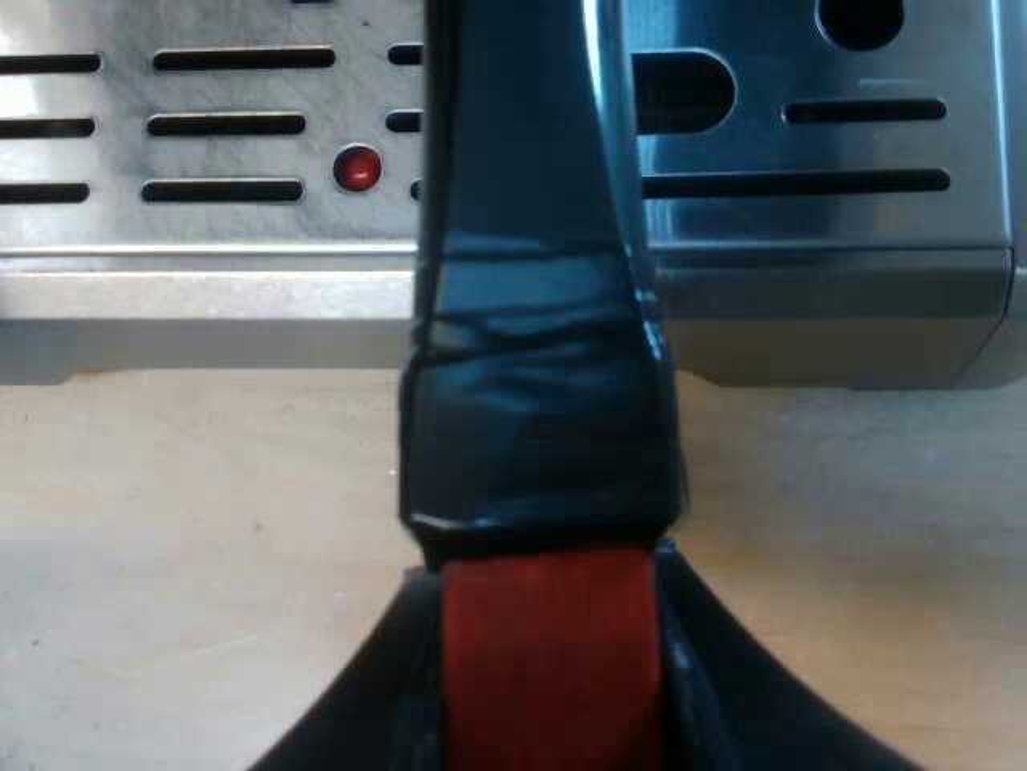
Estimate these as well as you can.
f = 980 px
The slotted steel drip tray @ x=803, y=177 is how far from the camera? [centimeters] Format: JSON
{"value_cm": 21.2}
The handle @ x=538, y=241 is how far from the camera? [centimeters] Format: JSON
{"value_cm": 9.6}
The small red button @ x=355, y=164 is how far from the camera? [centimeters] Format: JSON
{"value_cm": 22.0}
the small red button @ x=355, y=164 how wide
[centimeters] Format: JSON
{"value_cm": 1.0}
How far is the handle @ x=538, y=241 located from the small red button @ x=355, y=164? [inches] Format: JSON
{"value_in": 5.3}
